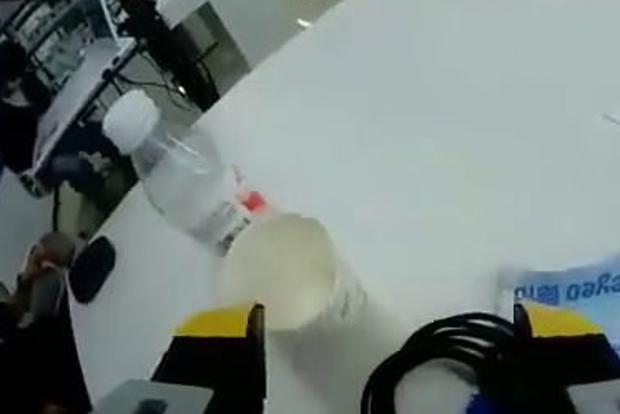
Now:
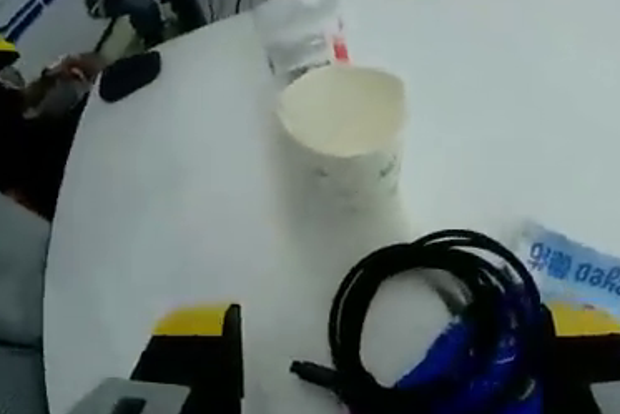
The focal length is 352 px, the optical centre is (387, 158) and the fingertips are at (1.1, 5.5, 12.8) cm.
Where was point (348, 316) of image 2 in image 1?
out of view
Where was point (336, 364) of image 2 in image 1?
out of view
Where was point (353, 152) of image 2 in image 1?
[307, 317]
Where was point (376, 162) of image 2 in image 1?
[332, 311]
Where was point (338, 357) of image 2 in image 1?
out of view
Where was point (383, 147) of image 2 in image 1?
[330, 299]
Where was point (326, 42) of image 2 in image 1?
[234, 205]
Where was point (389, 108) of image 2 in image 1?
[319, 254]
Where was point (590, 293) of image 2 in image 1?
[586, 304]
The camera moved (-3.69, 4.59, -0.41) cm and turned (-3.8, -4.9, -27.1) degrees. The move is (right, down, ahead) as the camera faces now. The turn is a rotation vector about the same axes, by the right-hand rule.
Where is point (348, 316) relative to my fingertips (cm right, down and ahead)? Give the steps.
Same point in image 1: out of view, so can't triangulate
Depth by eye ≈ 17.5 cm
Right of the camera ≈ -2.1 cm
Down from the camera ≈ 8.5 cm
From the fingertips = (right, down, depth) - fingertips = (-2.1, 8.5, 17.5) - (1.1, 5.5, 12.8) = (-3.2, 3.0, 4.7) cm
Is that point where the fingertips would close? no
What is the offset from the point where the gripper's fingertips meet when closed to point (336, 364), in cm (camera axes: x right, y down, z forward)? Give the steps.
Same point in image 1: out of view, so can't triangulate
Depth by eye ≈ 15.7 cm
Right of the camera ≈ -2.6 cm
Down from the camera ≈ 10.6 cm
From the fingertips = (right, down, depth) - fingertips = (-2.6, 10.6, 15.7) - (1.1, 5.5, 12.8) = (-3.7, 5.1, 2.9) cm
Is that point where the fingertips would close? no
